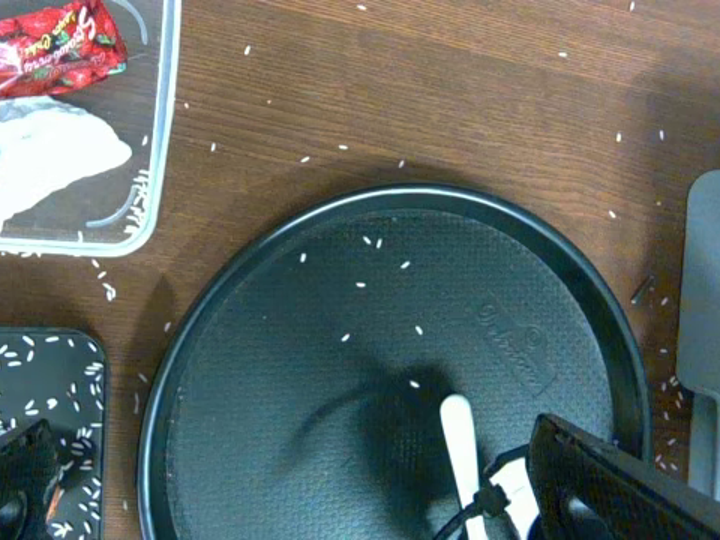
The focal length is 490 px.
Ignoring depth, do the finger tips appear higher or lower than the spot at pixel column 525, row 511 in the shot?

higher

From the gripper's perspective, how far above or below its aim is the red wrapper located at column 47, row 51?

up 6.3 cm

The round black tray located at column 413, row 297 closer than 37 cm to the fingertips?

yes

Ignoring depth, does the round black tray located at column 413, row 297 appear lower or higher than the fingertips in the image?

higher

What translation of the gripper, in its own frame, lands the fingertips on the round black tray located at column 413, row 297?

right 8.1 cm / down 9.4 cm / forward 22.7 cm

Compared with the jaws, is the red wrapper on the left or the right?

left

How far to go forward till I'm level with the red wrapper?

24.0 cm

